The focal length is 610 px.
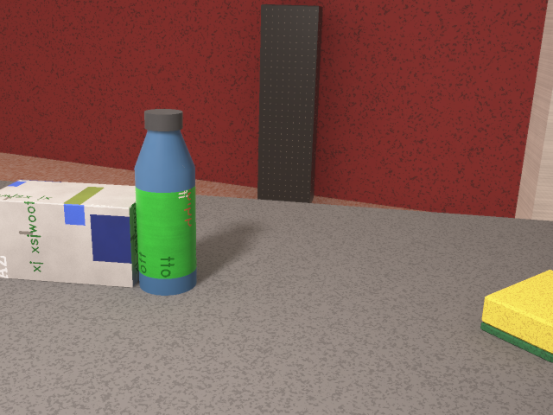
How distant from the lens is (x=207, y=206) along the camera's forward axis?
2.436 feet

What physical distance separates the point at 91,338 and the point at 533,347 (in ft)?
1.03

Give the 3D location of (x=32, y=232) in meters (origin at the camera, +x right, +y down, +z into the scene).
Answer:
(-0.205, 0.021, 0.510)

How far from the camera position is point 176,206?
0.48 metres

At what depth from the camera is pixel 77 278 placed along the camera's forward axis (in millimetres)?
519

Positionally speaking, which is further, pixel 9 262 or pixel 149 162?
pixel 9 262

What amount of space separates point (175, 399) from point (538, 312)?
25.8cm

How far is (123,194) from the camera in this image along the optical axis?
52.9 centimetres

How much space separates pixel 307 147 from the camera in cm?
279.4

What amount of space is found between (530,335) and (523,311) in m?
0.02

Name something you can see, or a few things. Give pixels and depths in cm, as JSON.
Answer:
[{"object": "bottle", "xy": [165, 207], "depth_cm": 48.1}, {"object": "box", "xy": [69, 233], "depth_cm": 50.7}]

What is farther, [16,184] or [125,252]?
[16,184]

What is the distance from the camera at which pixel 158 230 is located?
1.598 ft

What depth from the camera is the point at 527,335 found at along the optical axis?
431 mm

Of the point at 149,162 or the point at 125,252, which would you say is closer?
the point at 149,162

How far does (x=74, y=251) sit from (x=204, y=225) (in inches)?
7.38

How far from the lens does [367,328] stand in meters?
0.46

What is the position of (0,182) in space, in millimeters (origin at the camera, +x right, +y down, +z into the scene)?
(-370, -33, 816)
